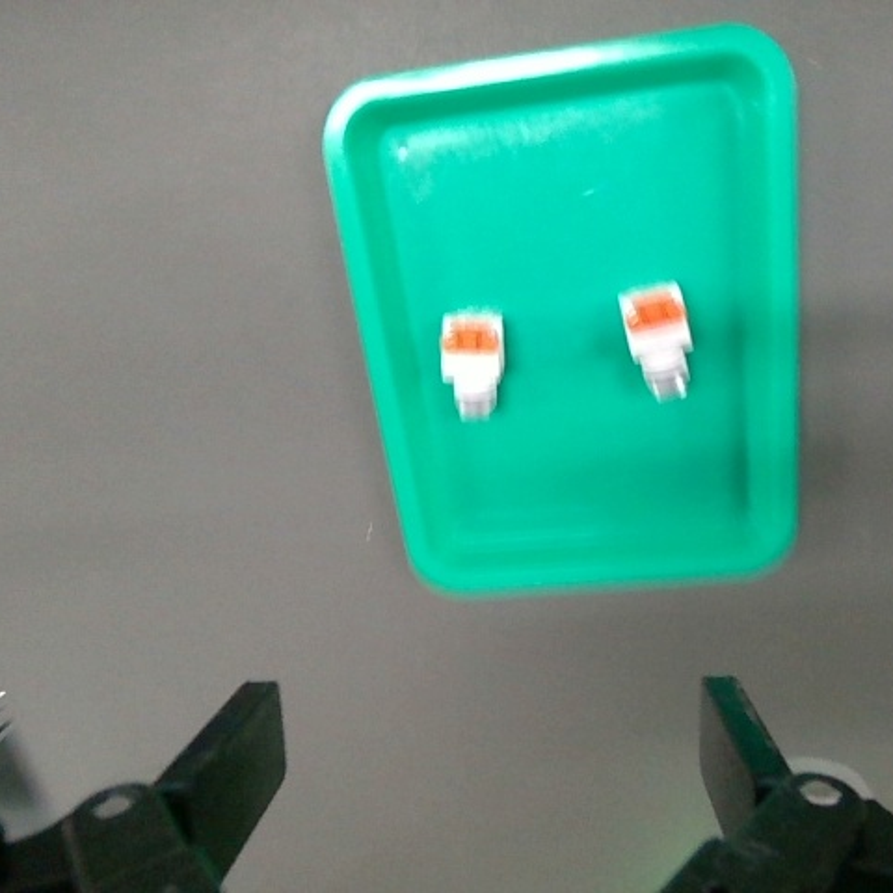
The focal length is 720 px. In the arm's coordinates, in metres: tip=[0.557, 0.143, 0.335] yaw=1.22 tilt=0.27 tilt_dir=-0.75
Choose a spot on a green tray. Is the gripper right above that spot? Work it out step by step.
Green tray: at (540, 185)
Where the gripper would land: (576, 382)
Error right in the picture: about -0.021 m
Error up in the picture: about 0.124 m
Picture right, in the arm's axes = (cos(yaw), sin(yaw)) = (cos(1.22), sin(1.22)) = (0.344, 0.939)
Picture up, in the arm's axes = (-sin(yaw), cos(yaw)) = (-0.939, 0.344)
Move = error right * picture right + error up * picture up = -0.021 * (0.344, 0.939) + 0.124 * (-0.939, 0.344) = (-0.124, 0.023) m
Goal = tip + move = (0.557, 0.143) + (-0.124, 0.023) = (0.433, 0.166) m
Distance to move = sqrt((-0.124)^2 + 0.023^2) = 0.126 m
Lined up (within 0.02 m)? 0.126 >= 0.02, so no
